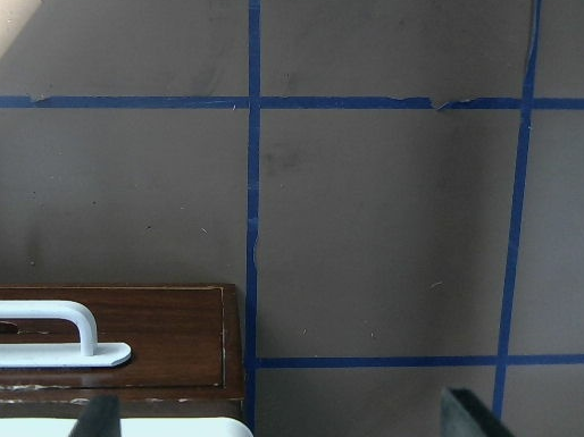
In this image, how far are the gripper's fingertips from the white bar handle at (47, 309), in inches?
8.2 inches
